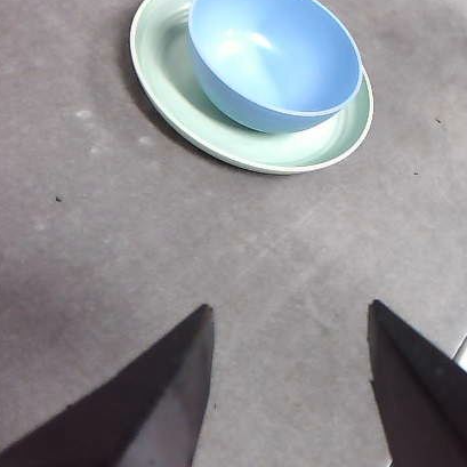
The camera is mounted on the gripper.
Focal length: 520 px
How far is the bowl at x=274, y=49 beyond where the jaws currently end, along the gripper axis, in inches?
Approx. 14.2 inches.
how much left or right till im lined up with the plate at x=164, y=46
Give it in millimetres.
102 millimetres left or so.
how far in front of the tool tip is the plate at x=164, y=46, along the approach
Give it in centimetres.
Looks like 32.1 centimetres.
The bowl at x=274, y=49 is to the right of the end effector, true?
no
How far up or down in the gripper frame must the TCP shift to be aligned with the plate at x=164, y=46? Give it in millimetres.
You'd move 36 millimetres up.
